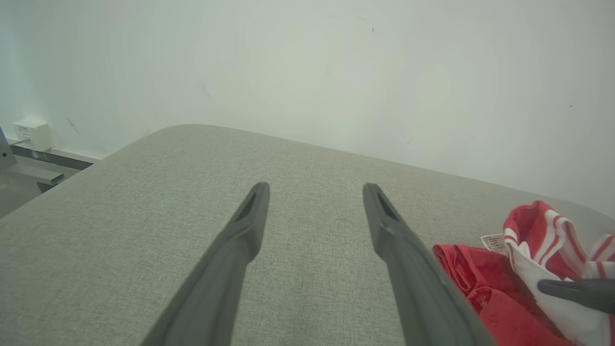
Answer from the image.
the surface at (225,35) distance to camera - 562 millimeters
the surface at (531,284) vs the surface at (119,34) farther - The surface at (119,34)
depth order the surface at (456,203) vs the surface at (236,39) - farther - The surface at (236,39)
